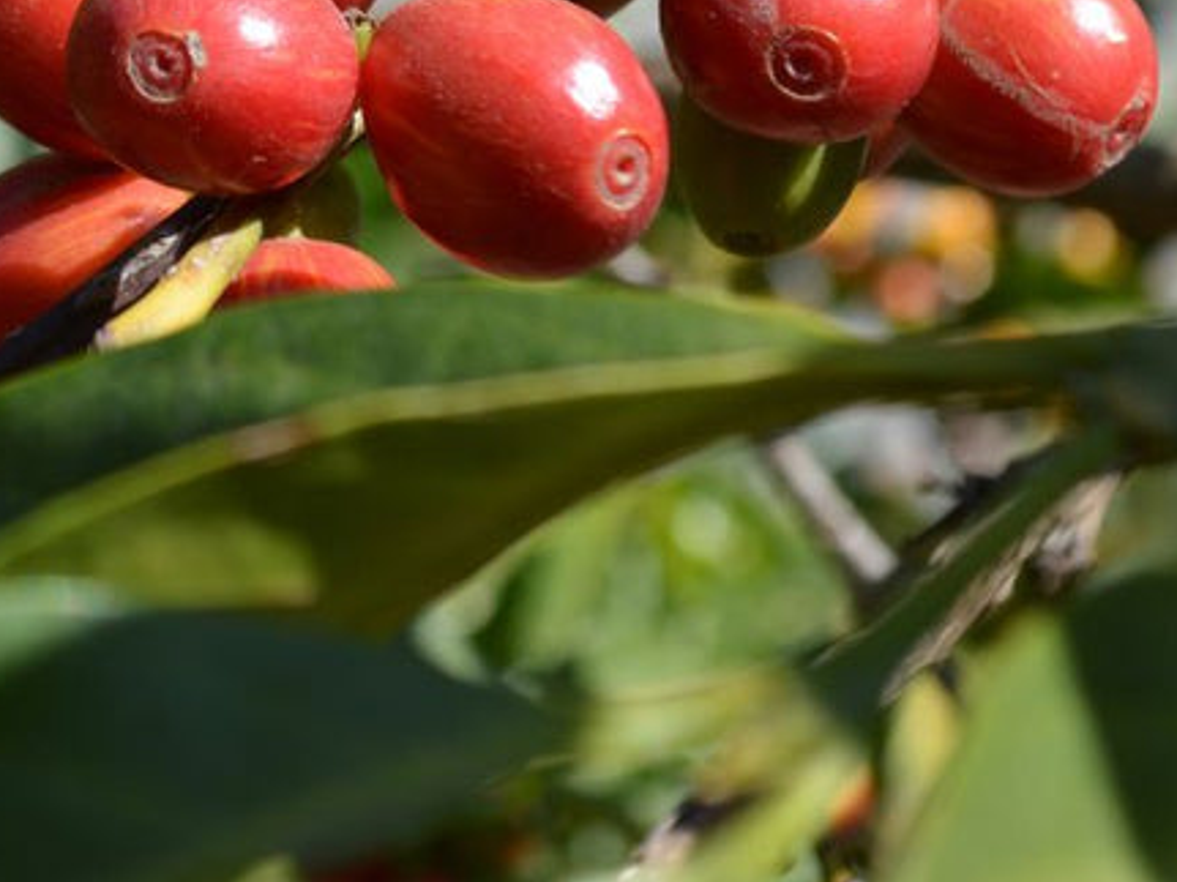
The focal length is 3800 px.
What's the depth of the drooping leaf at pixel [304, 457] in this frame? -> roughly 0.142 m
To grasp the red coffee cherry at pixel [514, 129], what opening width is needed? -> roughly 0.012 m
